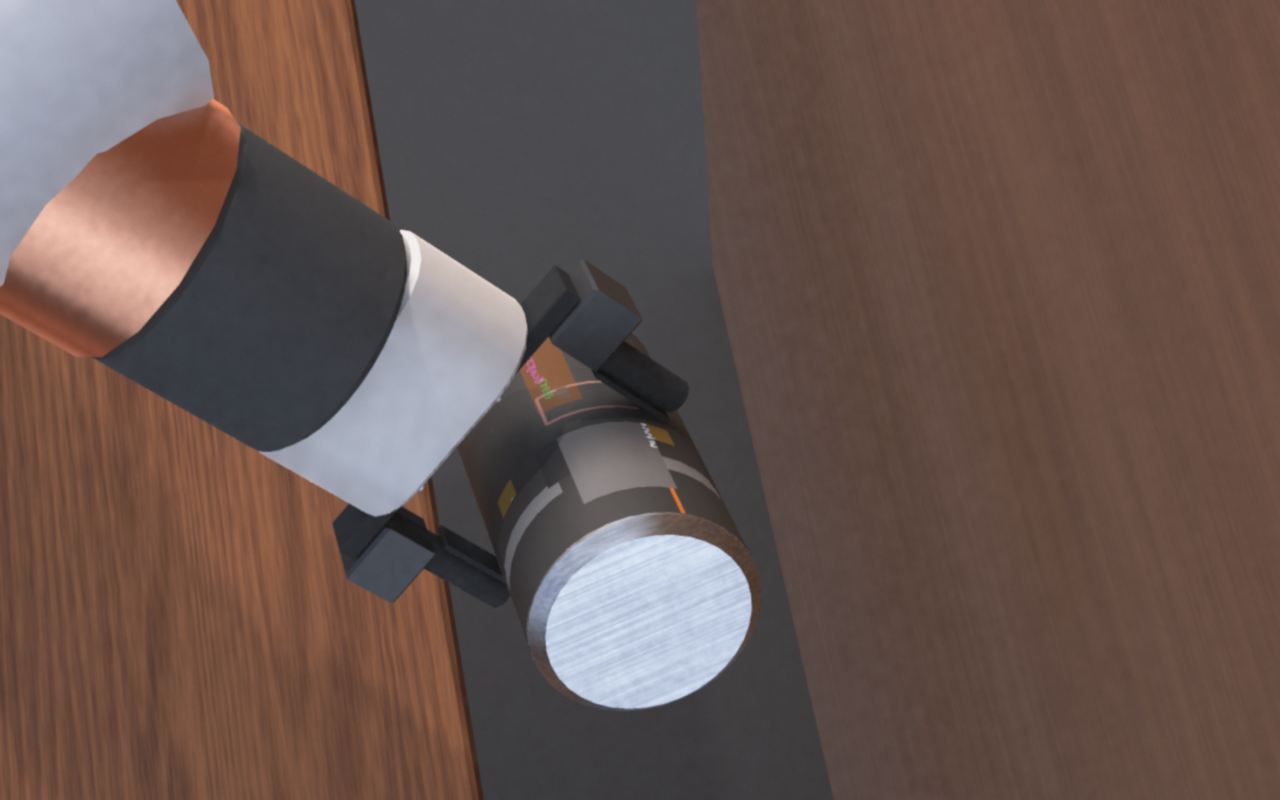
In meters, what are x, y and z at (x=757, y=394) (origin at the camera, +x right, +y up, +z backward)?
(0.083, 0.004, -1.766)

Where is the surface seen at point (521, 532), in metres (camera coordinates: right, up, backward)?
(-0.033, -0.037, -0.685)

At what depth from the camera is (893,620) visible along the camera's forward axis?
119.1 centimetres

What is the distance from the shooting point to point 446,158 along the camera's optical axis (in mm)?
2031

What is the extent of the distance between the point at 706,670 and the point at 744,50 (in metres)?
0.75

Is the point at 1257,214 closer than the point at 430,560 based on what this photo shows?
Yes

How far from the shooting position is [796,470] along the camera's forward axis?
1.57 metres

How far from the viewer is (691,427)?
1.91 meters

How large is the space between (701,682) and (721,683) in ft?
3.73

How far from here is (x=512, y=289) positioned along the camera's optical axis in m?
1.97

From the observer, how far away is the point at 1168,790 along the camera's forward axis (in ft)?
2.11

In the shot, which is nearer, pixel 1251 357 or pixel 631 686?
pixel 1251 357

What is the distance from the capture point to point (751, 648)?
1831mm

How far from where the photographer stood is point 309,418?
2.121 ft

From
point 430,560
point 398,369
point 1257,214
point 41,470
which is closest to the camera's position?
point 1257,214

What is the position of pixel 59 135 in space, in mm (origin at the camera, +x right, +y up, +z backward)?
(-137, 62, -586)

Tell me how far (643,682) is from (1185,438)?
192mm

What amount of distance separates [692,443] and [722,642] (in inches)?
2.55

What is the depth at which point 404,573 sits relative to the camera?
0.71 meters

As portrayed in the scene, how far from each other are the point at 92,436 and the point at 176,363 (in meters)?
0.28

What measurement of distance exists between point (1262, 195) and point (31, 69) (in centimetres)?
28.3

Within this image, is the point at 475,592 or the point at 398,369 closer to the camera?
the point at 398,369

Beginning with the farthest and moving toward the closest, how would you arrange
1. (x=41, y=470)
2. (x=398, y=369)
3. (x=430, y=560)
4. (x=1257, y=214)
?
(x=41, y=470) > (x=430, y=560) > (x=398, y=369) > (x=1257, y=214)
